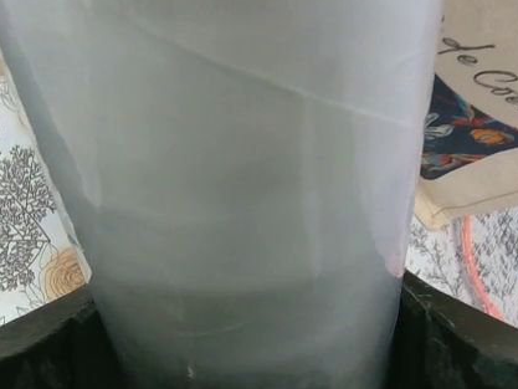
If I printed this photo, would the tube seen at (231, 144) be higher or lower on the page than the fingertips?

Higher.

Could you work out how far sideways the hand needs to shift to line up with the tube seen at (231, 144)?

Left 0.2 cm.

